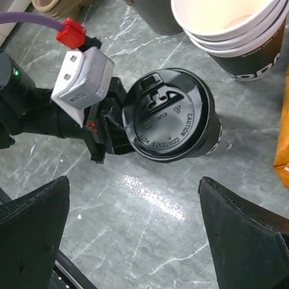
| L/R of the coffee @ x=170, y=115 w.r.t. gripper | right |
| the coffee @ x=170, y=115 approach depth from the jaw tips | 2.8in |
